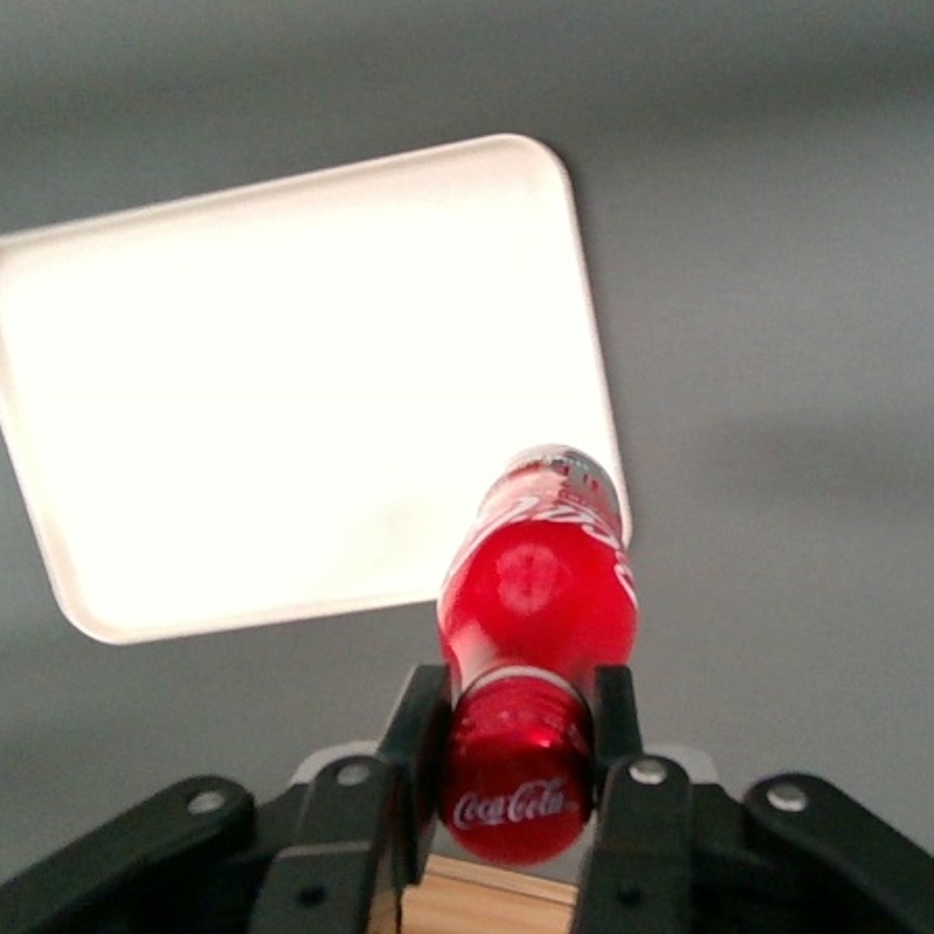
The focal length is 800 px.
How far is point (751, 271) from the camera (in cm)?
45.9
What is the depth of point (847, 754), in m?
0.520
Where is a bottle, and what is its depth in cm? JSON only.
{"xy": [539, 606], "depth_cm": 18.0}
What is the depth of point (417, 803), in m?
0.127
